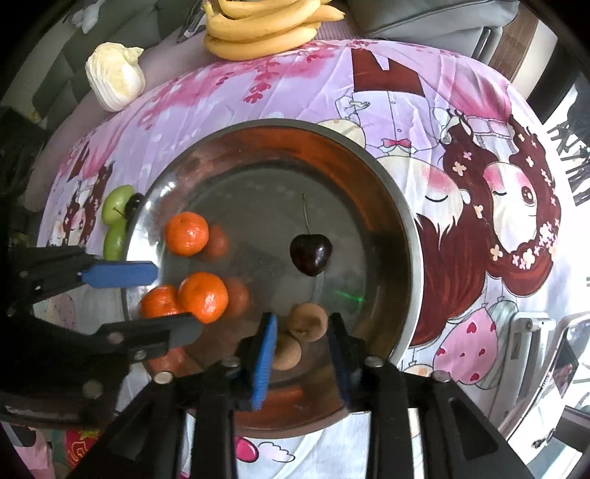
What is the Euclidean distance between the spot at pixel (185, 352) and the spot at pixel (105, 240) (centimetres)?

about 15.1cm

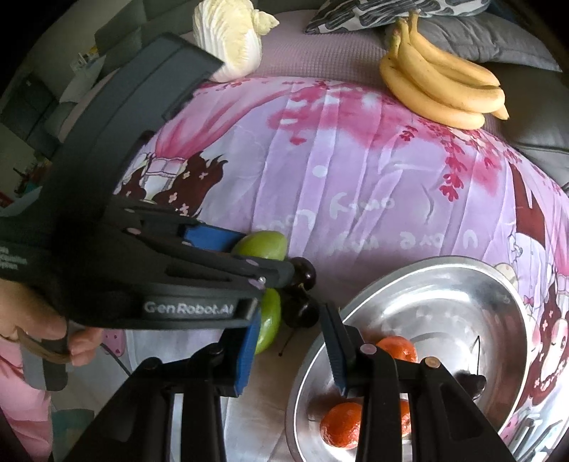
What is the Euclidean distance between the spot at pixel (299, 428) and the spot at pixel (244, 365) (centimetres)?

about 10.0cm

